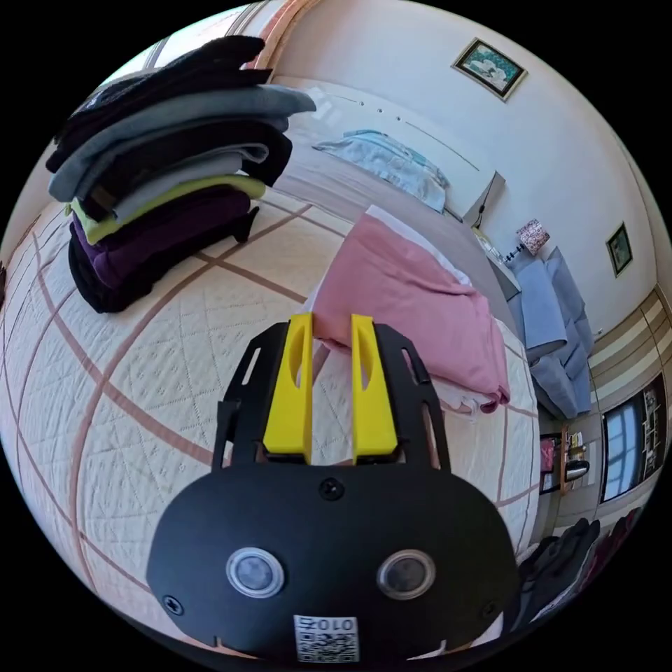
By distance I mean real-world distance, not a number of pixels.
Now find how far the spot at pixel 484,489 is from the spot at pixel 161,367. Tell me briefly.
=> Estimated: 45.6 cm.
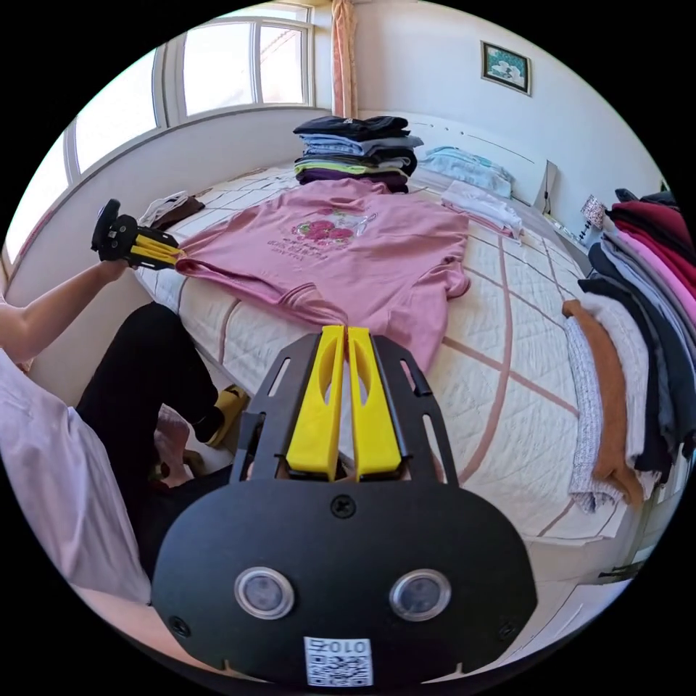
Now find how far the spot at pixel 197,435 is from the spot at pixel 307,417. Tell me briefly.
=> Estimated: 78.3 cm.
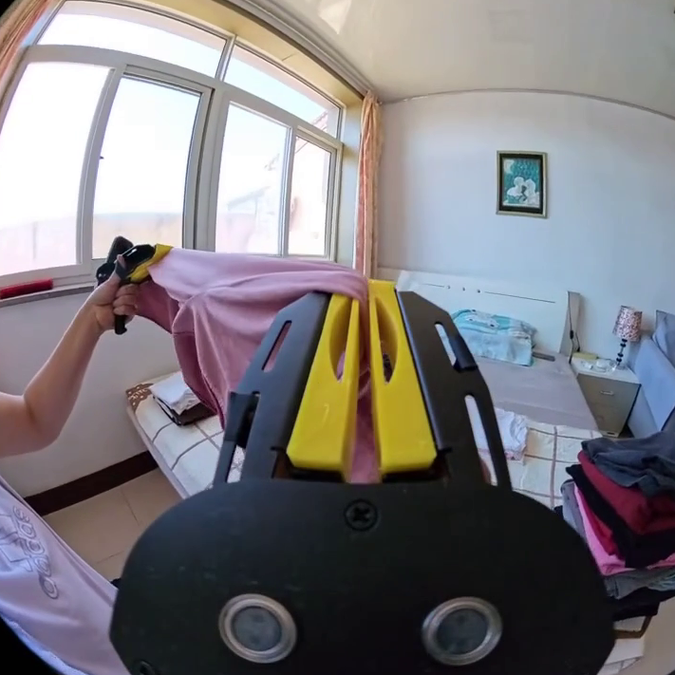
Now find how far the spot at pixel 422,101 is from the spot at pixel 236,189. Tell me briefly.
=> Estimated: 208.1 cm.
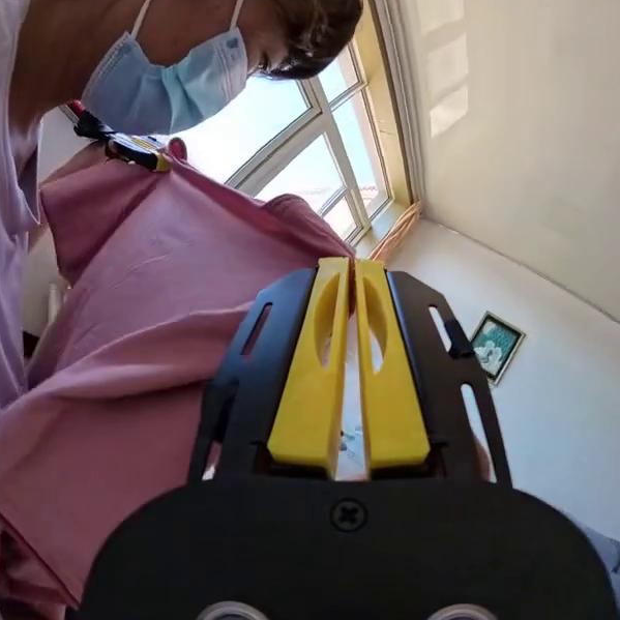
Now find how far the spot at pixel 562,465 is from the spot at pixel 434,263. Tell me briefly.
=> Estimated: 244.8 cm.
